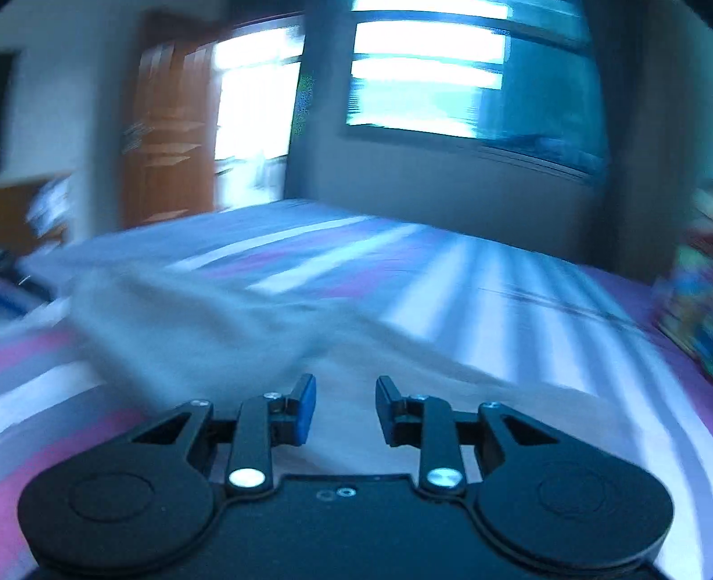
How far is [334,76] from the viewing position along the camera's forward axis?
1.72 m

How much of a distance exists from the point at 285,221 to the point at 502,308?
0.59 metres

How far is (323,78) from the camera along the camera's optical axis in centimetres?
170.5

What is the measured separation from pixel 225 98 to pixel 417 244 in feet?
7.56

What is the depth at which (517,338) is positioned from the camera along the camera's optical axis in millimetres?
382

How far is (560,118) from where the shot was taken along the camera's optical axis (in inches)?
63.98

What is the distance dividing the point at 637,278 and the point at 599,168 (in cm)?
66.5

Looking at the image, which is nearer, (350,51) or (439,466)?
(439,466)

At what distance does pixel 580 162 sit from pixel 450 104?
0.88m

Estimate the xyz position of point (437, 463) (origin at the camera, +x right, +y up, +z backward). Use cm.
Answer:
(1.7, -3.6, -6.1)

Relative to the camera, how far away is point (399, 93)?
6.192 feet

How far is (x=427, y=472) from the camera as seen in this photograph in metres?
0.06

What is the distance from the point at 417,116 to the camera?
1907mm

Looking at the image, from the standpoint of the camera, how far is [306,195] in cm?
198.4

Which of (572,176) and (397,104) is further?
(397,104)

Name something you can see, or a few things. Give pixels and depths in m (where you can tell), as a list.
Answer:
- pants (230, 340)
- striped bedspread (513, 313): 0.457 m

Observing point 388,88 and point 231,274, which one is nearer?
point 231,274

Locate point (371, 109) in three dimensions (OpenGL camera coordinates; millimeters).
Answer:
(102, 1178, -1964)
